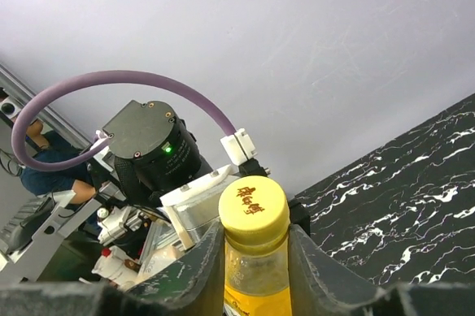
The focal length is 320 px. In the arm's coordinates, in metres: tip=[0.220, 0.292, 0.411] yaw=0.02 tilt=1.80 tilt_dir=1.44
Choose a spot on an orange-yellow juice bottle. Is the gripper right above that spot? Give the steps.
Orange-yellow juice bottle: at (254, 209)
Where the gripper would land: (259, 231)
Offset right in the image: about 0.008 m
Offset up in the image: about -0.006 m (as if seen from straight overhead; perspective puts the point's pixel above the landing spot)
Image right, in the arm's axes = (cos(yaw), sin(yaw)) = (cos(0.02), sin(0.02)) = (1.000, 0.020)
Image up, in the arm's axes = (-sin(yaw), cos(yaw)) = (-0.020, 1.000)
Move = offset right * image right + offset up * image up = 0.008 * (1.000, 0.020) + (-0.006) * (-0.020, 1.000) = (0.008, -0.006) m
New position = tip + move = (0.220, 0.292) + (0.008, -0.006) = (0.228, 0.286) m
Length of the move = sqrt(0.008^2 + (-0.006)^2) = 0.010 m
Lined up (within 0.02 m)? 0.010 < 0.02, so yes
